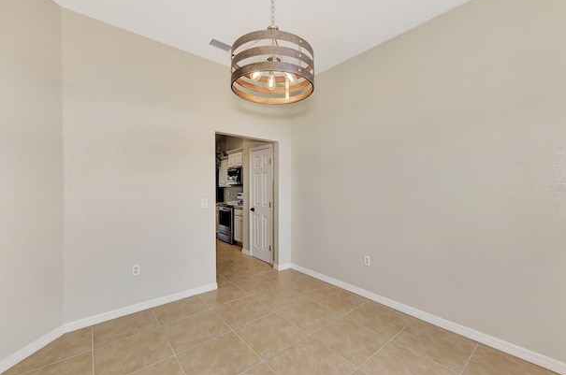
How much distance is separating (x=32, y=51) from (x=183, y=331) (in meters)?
2.84

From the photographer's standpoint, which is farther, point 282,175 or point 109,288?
point 282,175

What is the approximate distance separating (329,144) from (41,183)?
3203 millimetres

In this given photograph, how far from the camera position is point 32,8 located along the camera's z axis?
202 centimetres

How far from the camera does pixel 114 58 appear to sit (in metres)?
2.55

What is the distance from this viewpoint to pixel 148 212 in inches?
108

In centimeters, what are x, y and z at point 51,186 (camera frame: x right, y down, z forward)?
(-212, -1, 215)

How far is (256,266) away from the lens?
164 inches

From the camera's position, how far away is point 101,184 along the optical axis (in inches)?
96.3

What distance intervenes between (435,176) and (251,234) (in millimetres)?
3374

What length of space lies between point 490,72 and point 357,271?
2.52m

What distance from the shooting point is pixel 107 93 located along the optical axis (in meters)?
2.49

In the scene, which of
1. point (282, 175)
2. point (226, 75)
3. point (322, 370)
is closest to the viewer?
point (322, 370)

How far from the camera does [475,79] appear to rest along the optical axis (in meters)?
2.15

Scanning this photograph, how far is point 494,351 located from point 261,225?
11.1 ft

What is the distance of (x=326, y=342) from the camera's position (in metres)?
2.11

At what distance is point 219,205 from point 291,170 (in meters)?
2.84

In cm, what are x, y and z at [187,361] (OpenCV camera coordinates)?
(-76, 140, 188)

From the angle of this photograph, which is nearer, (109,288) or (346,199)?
(109,288)

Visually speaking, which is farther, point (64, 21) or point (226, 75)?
point (226, 75)

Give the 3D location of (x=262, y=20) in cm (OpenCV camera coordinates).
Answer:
(-21, -176, 246)

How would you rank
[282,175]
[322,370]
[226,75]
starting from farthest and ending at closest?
1. [282,175]
2. [226,75]
3. [322,370]

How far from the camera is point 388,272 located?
278 cm
